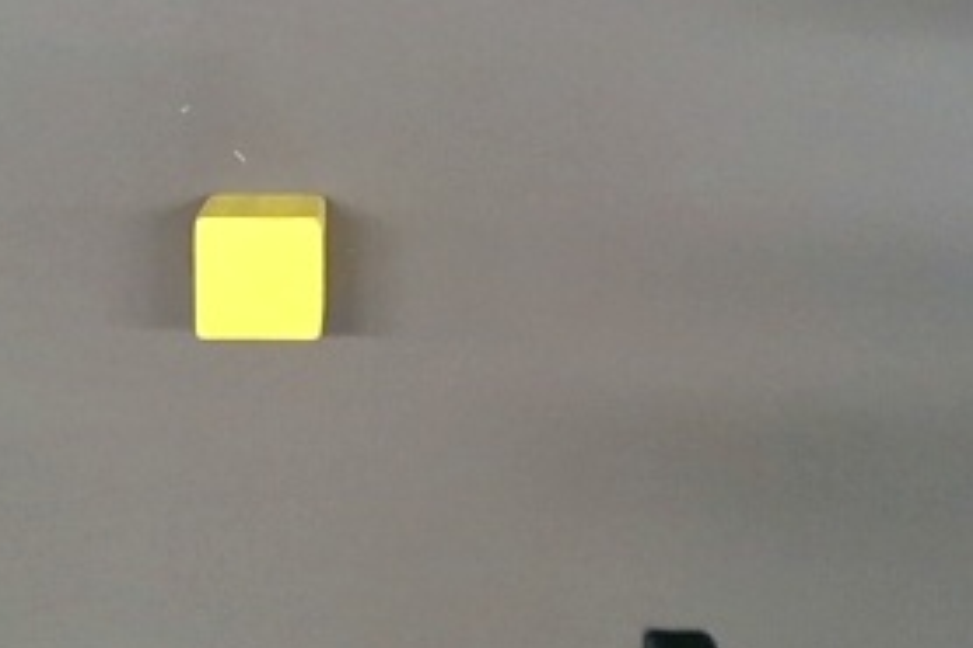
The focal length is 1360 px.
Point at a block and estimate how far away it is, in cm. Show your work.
Position in the image: (260, 271)
Opposite edges: (260, 194), (260, 341)
Span in the image = 341 − 194 = 147 px
Physical span ≈ 5.9 cm
Depth = focal length × physical span ÷ span in the image = 1360 × 5.9 ÷ 147 = 54.6 cm
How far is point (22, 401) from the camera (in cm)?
59.4
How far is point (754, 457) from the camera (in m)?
0.59
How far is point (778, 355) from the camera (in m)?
0.58
